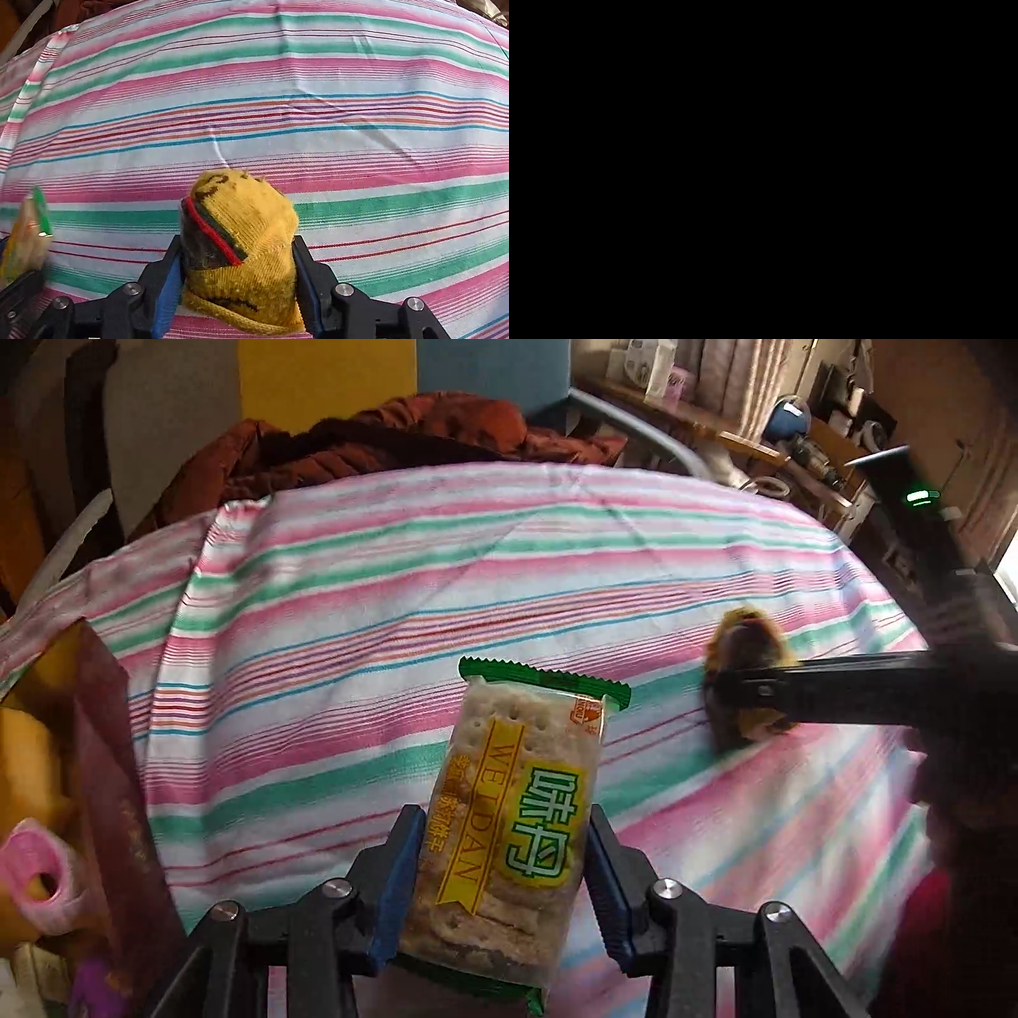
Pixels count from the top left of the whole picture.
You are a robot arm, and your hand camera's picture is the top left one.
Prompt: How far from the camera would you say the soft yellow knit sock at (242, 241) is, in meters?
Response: 0.091 m.

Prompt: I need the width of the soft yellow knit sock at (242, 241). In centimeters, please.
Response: 4.4 cm.

